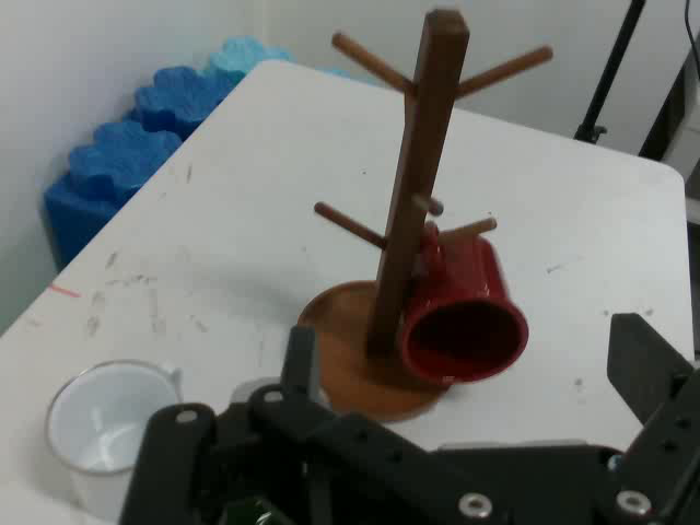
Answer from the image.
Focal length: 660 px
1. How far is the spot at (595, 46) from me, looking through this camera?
About 114.3 centimetres
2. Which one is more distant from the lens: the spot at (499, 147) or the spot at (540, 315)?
The spot at (499, 147)
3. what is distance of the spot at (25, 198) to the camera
About 76.1 centimetres
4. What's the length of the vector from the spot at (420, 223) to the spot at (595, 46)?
About 85.6 centimetres
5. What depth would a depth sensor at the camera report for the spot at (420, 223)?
About 45.2 centimetres
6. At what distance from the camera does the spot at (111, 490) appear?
About 43.6 centimetres
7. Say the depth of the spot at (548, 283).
About 71.2 centimetres
